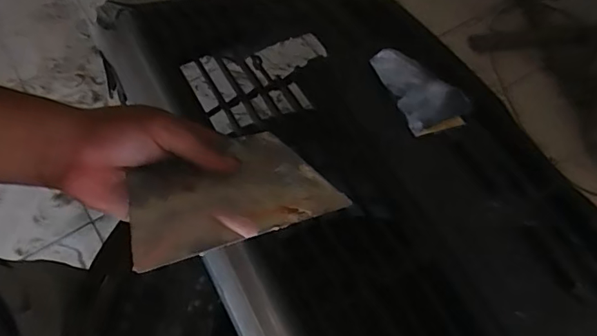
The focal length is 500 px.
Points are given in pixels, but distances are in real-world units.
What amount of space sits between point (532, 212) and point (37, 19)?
1.663 metres

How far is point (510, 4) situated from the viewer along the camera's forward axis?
1552 millimetres

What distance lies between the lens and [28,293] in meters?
0.537

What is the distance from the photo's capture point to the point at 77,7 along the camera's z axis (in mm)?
1658

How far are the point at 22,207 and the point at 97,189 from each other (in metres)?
1.285

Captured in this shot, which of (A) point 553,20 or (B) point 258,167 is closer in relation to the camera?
(B) point 258,167

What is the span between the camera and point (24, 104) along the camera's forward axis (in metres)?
0.338

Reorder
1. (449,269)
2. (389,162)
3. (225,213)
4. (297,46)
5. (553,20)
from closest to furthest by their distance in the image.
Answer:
(225,213) → (449,269) → (389,162) → (297,46) → (553,20)

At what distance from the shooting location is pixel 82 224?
1.357 m

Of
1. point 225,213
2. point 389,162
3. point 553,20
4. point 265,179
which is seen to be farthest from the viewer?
point 553,20

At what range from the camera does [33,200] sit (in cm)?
143.5

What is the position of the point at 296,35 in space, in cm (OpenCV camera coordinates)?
(-0.3, -17.6, 66.5)

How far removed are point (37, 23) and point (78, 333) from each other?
4.634 ft

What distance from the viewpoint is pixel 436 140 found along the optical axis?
546mm

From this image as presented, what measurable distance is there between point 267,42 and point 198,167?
1.181 ft

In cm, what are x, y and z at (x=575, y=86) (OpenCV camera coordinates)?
(81.5, -23.8, 147.4)

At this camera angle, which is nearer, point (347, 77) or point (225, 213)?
point (225, 213)

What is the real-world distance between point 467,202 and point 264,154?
252 mm

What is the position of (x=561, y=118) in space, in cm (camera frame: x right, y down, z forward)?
(79.5, -14.9, 151.7)

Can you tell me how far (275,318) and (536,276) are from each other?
251 mm

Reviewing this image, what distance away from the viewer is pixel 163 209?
0.319 meters

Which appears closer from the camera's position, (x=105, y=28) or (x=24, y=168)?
(x=24, y=168)

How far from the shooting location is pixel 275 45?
0.654 metres
